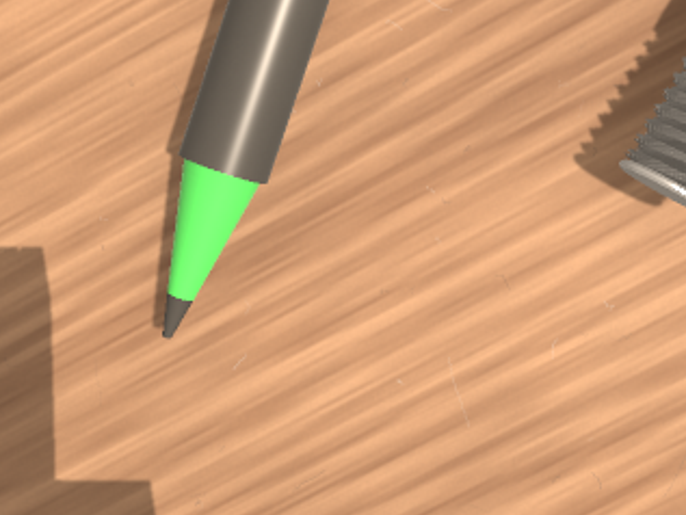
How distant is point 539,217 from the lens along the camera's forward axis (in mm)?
234

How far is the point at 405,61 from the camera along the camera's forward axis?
0.227 meters

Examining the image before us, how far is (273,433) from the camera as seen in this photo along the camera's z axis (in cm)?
23.8

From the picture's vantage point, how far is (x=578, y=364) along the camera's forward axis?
240 millimetres

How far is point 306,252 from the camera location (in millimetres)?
232
